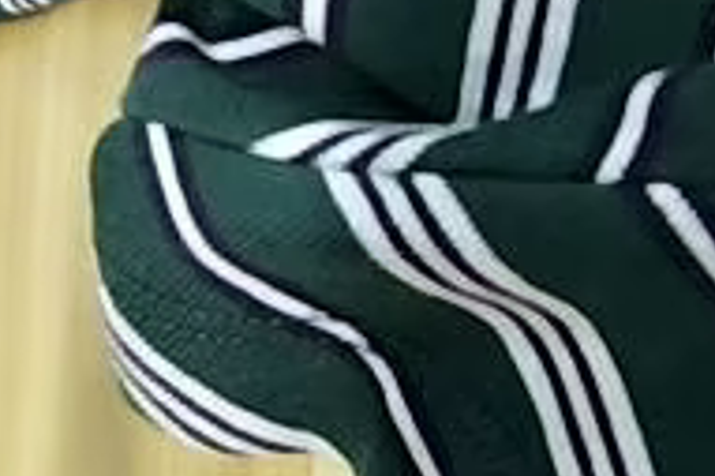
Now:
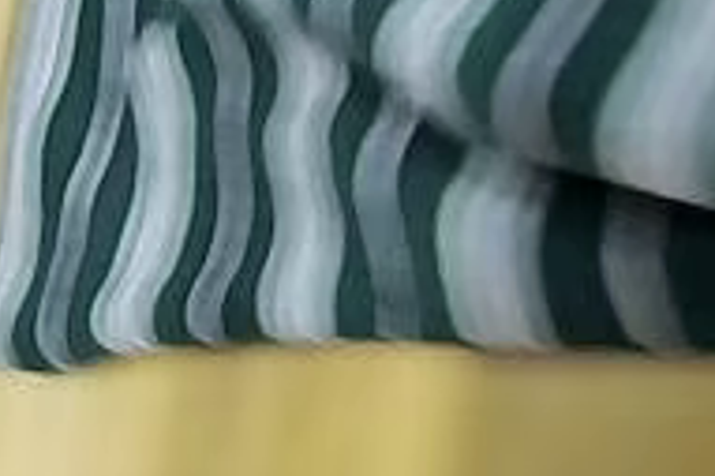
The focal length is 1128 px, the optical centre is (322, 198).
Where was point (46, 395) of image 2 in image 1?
out of view
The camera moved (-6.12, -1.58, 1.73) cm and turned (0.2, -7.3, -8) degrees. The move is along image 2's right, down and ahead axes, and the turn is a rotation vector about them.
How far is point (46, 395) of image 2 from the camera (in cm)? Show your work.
Match in image 1: out of view, so can't triangulate
Depth ≈ 20.5 cm
